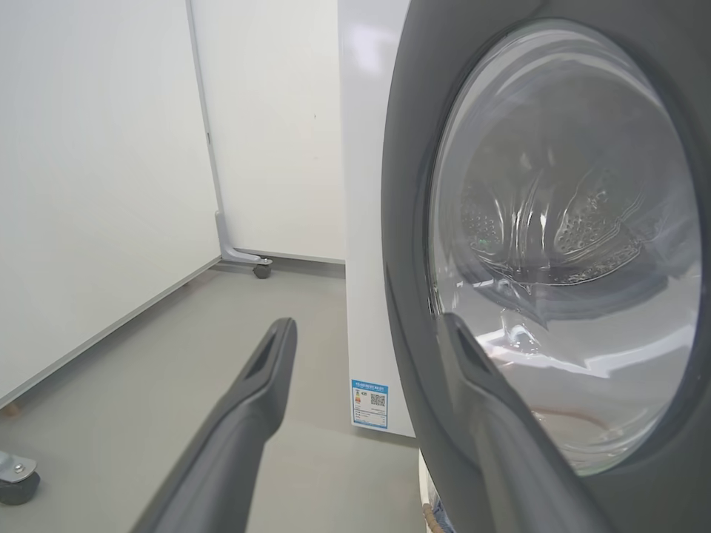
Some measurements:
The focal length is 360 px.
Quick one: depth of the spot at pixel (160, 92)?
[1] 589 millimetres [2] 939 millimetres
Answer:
2
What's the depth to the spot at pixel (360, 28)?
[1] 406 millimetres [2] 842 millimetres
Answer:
1
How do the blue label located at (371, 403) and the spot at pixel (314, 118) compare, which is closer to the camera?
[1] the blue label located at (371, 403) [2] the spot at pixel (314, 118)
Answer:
1
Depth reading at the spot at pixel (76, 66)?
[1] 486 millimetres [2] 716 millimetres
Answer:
2
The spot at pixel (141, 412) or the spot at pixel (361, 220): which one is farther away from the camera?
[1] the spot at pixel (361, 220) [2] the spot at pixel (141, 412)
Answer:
2
